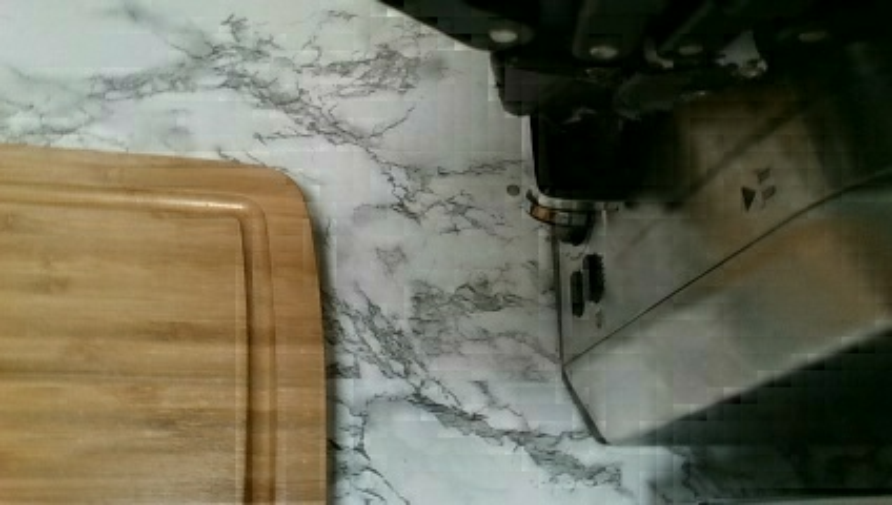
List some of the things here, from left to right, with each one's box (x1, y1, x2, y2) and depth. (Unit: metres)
wooden cutting board: [0, 145, 326, 503], 0.226 m
silver metal appliance: [558, 44, 892, 444], 0.141 m

